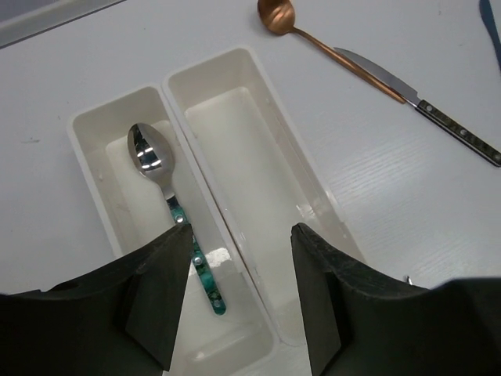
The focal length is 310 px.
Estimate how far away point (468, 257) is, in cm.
32.1
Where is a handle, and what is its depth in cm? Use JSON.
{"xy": [425, 109], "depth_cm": 34.9}
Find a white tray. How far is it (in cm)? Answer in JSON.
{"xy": [244, 140], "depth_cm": 34.2}
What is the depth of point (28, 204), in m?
0.330
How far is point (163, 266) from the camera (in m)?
0.106
